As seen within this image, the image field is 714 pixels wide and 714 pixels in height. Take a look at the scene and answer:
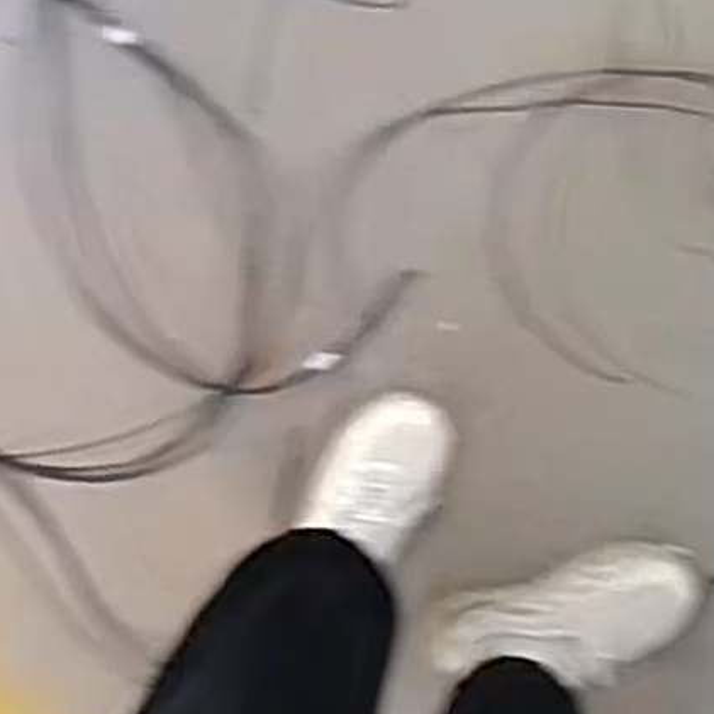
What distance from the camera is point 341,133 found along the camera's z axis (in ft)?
3.800

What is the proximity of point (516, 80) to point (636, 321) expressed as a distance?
0.780ft

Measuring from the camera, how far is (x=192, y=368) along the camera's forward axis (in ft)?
3.900

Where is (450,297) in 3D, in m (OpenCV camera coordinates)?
(0.084, -0.054, 1.166)

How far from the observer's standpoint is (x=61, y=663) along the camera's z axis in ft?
3.922

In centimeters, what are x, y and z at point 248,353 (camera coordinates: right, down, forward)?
(-10.0, -0.3, 116.8)

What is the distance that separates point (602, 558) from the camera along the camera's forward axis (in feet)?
3.799

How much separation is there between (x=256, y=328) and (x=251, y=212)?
0.347ft

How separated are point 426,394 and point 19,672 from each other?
467 millimetres

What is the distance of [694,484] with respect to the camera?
1165 mm

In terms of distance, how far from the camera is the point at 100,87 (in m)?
1.165

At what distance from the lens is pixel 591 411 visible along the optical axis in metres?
1.166

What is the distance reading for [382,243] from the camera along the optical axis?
116.8 centimetres

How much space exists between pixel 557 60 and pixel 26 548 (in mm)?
663

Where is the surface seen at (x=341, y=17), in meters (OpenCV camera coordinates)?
(-0.014, -0.299, 1.139)

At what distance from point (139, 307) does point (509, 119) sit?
1.239 ft

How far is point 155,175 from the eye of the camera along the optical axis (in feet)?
3.866

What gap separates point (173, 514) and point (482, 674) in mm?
321
